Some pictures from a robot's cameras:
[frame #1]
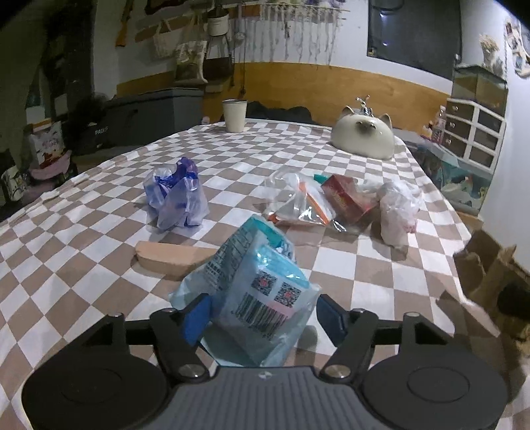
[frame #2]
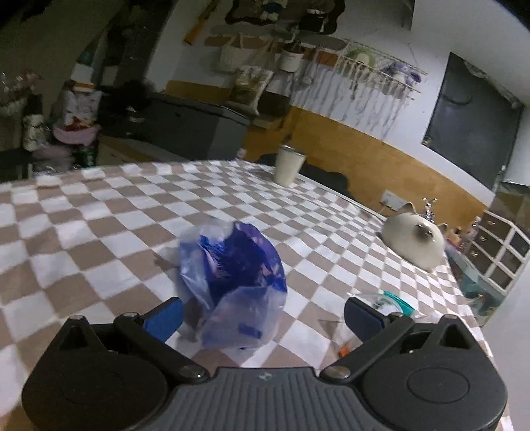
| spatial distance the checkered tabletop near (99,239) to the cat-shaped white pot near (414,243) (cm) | 56.7 |
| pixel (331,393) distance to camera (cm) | 5.2 |
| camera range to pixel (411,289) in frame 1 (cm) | 19.2 |
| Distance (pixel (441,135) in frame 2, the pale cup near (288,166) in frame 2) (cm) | 122.7 |
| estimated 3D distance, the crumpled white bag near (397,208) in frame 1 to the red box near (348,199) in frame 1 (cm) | 5.4 |
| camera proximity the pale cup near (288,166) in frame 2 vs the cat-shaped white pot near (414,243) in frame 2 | cat-shaped white pot |
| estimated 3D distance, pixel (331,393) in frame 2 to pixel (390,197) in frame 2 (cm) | 152.4 |
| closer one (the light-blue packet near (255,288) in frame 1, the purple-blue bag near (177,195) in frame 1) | light-blue packet |
